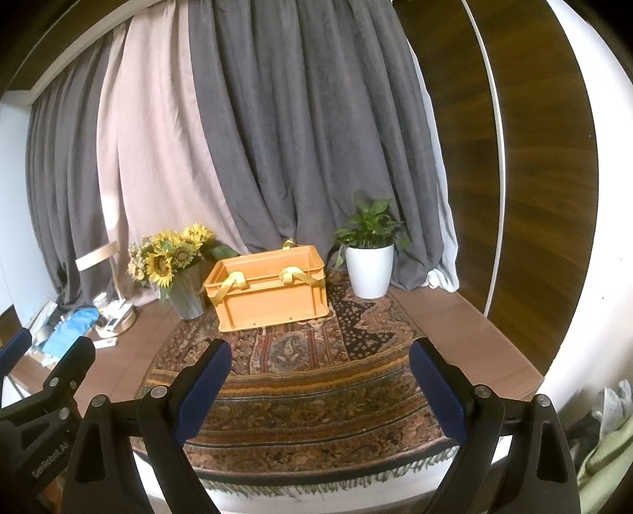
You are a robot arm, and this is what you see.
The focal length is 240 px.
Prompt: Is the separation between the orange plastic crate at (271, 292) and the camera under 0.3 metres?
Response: no

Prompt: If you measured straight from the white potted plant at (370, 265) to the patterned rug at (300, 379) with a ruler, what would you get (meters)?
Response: 0.347 metres

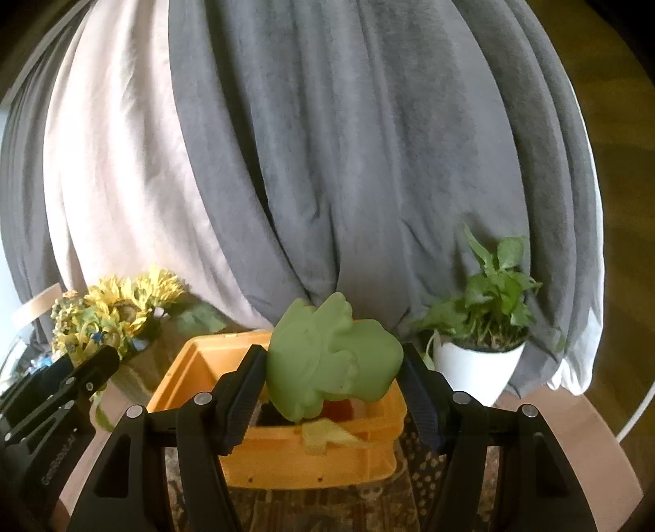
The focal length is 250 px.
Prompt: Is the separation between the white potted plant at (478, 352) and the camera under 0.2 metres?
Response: no

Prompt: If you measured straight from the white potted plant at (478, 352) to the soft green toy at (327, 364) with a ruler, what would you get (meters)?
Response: 0.240 metres

